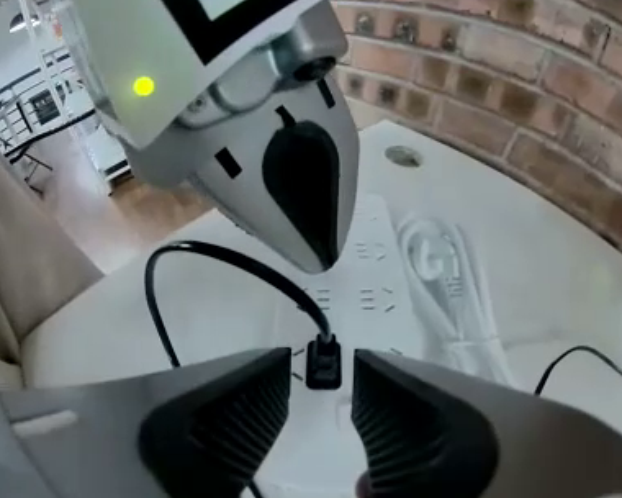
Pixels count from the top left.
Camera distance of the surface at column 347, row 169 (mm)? 143
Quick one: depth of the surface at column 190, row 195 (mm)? 1428
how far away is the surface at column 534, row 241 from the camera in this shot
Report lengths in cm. 22.6
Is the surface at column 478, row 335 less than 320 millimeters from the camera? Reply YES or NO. YES
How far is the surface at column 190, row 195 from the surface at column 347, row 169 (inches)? 60.0
